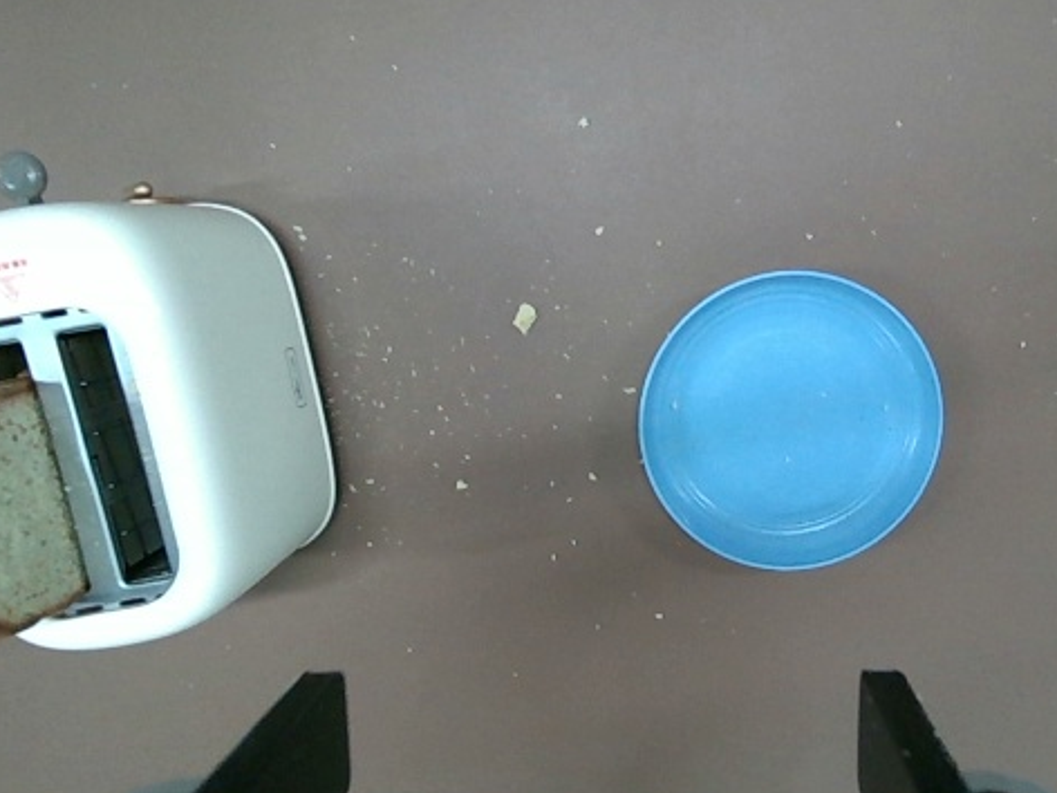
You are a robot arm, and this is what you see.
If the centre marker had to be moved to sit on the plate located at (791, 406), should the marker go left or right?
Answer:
Right
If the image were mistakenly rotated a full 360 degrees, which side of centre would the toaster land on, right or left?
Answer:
Left
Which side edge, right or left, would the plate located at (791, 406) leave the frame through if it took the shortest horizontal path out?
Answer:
Right
